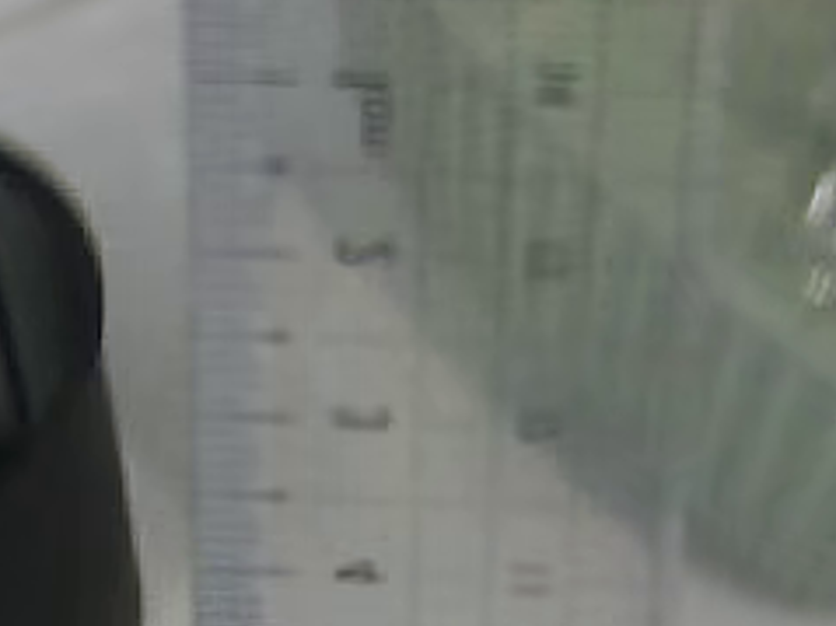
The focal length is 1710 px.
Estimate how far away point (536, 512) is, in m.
0.111
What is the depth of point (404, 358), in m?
0.107
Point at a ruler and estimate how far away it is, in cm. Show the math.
Location: (431, 599)
Edge pixels: (196, 556), (665, 550)
Size in the image = sqrt((665 - 196)**2 + (556 - 550)**2) = 469 px
Real size ~ 3.1 cm
Depth = focal length * real size / size in the image = 1710 * 3.1 / 469 = 11.3 cm
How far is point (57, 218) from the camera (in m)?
0.293
